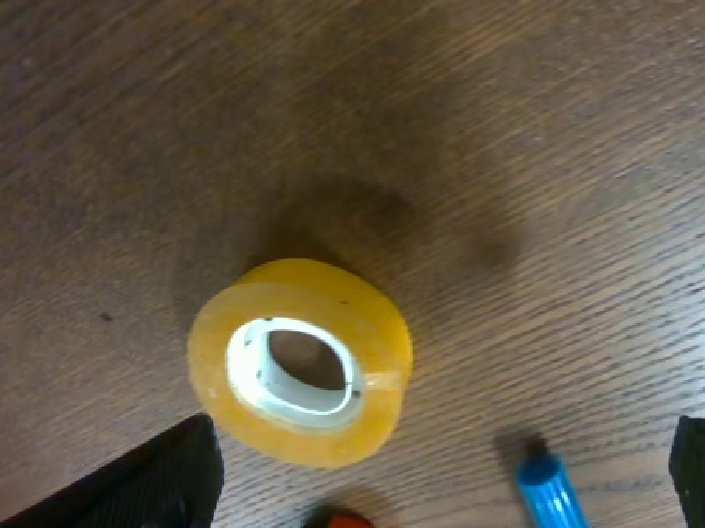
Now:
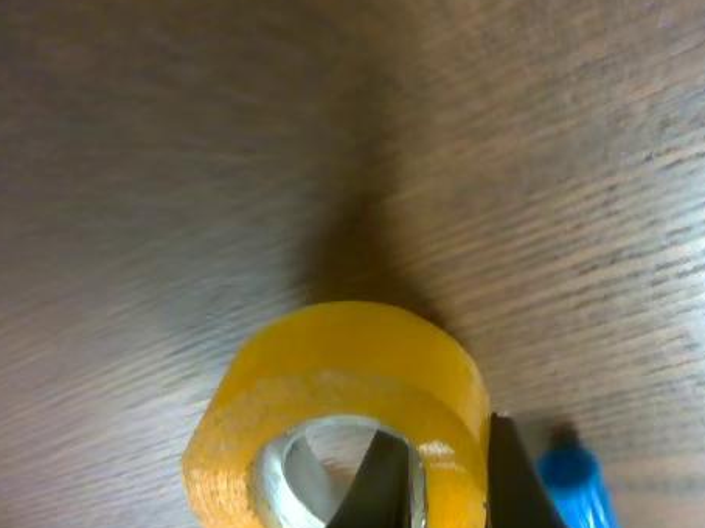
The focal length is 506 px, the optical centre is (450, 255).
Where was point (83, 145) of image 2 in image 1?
[211, 245]
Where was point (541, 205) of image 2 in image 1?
[503, 271]
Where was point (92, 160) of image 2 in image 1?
[215, 255]
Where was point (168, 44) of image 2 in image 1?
[275, 183]
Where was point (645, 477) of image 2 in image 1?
[601, 478]
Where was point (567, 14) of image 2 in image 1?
[508, 161]
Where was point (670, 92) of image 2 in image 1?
[571, 200]
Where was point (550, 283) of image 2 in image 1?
[514, 324]
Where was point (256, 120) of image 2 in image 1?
[325, 226]
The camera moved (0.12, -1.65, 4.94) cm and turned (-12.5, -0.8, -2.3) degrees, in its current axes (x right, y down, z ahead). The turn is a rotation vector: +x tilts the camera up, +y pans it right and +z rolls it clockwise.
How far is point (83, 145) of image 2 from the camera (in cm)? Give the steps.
Same point in image 1: (211, 245)
Lens distortion: small
Corrected for the turn = (211, 245) rotated by (12.5, 0.8, 2.3) degrees = (215, 123)
Parallax in x = 215 - 83 = 132 px
Pixels from centre = 215 - 450 = -235 px
Depth = (focal length * move right - pixels from centre * move ahead) / parallax = (506 * 0.12 - (-235) * 4.94) / 132 = (60.72 - (-1160.9)) / 132 = 1221.62 / 132 = 9.3 cm
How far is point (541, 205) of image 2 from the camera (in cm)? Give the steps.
Same point in image 1: (503, 271)
Lens distortion: small
Corrected for the turn = (503, 271) rotated by (12.5, 0.8, 2.3) degrees = (513, 162)
Parallax in y = 162 - 205 = -43 px
Pixels from centre = 162 - 255 = -93 px
Depth = (focal length * move down - pixels from centre * move ahead) / parallax = (506 * (-1.65) - (-93) * 4.94) / (-43) = (-834.9 - (-459.42)) / (-43) = -375.48 / (-43) = 8.7 cm
